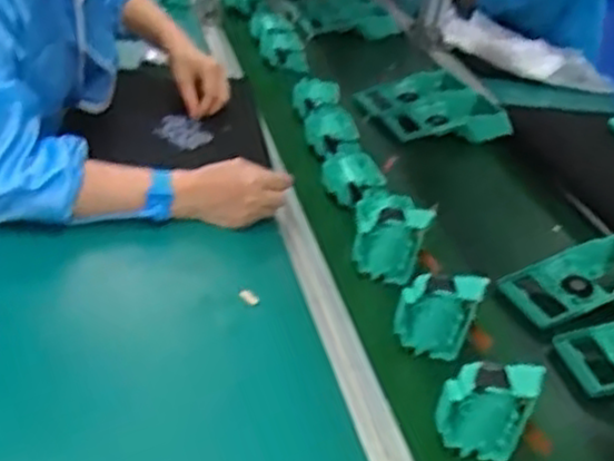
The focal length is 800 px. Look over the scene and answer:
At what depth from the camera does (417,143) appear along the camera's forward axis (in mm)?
1219

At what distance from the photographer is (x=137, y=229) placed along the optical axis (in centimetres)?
82.7

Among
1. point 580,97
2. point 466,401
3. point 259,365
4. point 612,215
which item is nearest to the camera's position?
point 466,401

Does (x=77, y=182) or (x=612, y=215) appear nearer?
(x=77, y=182)

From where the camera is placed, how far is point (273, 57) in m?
1.392

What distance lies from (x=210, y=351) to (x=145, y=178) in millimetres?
218

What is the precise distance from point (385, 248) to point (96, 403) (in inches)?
12.97

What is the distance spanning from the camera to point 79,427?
69.0 centimetres

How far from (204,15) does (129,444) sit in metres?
1.031

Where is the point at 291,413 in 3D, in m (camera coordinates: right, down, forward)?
(-0.013, 0.156, 0.690)

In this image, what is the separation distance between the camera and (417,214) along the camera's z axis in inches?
33.23

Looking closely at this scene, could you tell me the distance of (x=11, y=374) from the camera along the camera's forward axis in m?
0.693

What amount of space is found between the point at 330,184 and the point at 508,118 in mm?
417

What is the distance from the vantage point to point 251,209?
0.869 m

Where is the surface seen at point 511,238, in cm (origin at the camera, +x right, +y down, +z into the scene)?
(30.6, 1.2, 122.4)

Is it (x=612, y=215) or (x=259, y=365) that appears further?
(x=612, y=215)

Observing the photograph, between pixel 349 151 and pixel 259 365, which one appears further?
pixel 349 151

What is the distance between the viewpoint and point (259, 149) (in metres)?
1.088

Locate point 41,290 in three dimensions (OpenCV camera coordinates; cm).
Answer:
(-25.0, 5.6, 74.6)

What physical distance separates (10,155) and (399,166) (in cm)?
60.8

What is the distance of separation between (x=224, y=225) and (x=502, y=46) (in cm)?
99.4

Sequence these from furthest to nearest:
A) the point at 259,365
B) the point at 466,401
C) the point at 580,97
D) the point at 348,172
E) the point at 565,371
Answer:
the point at 580,97, the point at 348,172, the point at 565,371, the point at 259,365, the point at 466,401

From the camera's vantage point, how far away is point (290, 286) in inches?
31.68
